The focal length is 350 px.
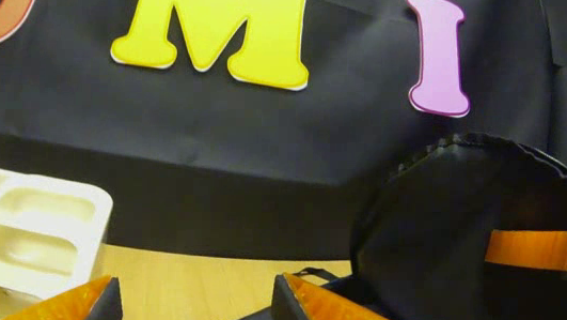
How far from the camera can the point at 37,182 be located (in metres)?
0.23

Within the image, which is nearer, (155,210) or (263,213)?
(155,210)

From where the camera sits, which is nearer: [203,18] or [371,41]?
[203,18]

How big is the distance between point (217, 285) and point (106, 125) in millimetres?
333

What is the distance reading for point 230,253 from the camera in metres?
0.58

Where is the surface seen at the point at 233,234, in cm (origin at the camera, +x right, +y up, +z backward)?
(-8.4, -14.9, -57.5)

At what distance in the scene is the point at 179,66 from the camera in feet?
1.68

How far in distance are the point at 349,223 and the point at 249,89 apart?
342 mm

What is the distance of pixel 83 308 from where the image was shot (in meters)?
0.10

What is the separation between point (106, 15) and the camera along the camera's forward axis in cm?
46.1

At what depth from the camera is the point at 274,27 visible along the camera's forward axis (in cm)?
55.4

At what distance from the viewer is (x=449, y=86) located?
643 mm

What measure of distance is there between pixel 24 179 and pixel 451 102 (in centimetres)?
73.5

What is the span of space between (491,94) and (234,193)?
63.6 cm

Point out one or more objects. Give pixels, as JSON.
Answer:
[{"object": "dark round panel", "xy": [467, 242]}]

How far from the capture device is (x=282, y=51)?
56.2 centimetres

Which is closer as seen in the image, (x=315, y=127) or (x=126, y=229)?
(x=126, y=229)

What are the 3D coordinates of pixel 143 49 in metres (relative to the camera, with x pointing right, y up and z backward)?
(-0.222, 0.204, -0.488)
